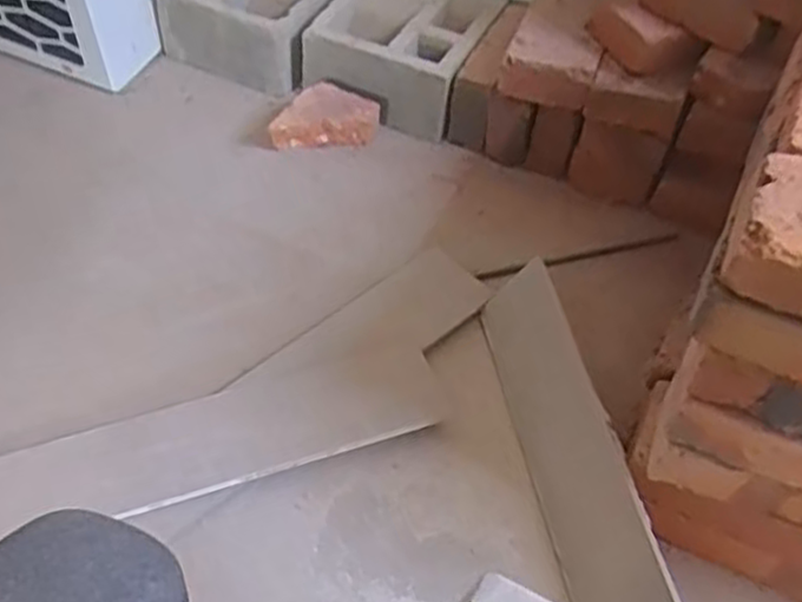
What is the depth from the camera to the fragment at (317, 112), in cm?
104.8
